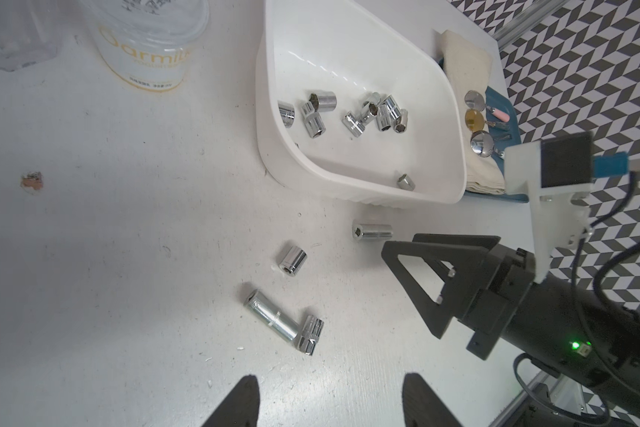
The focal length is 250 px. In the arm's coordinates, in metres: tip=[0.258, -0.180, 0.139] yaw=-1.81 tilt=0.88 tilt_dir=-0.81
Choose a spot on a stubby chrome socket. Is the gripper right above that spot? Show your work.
Stubby chrome socket: pixel (311, 116)
Going straight down, the gripper lands at: (227, 336)
Error right in the picture: about 0.067 m
Error up in the picture: about 0.205 m
Picture right, in the arm's axes = (cos(yaw), sin(yaw)) = (cos(-1.81), sin(-1.81)) = (-0.237, -0.972)
Picture up, in the arm's axes = (-sin(yaw), cos(yaw)) = (0.972, -0.237)
Move = error right * picture right + error up * picture up = 0.067 * (-0.237, -0.972) + 0.205 * (0.972, -0.237) = (0.183, -0.114) m
New position = tip + move = (0.258, -0.180) + (0.183, -0.114) = (0.441, -0.294) m
Distance to move = sqrt(0.183^2 + (-0.114)^2) = 0.216 m
Lined up (within 0.02 m)? 0.216 >= 0.02, so no
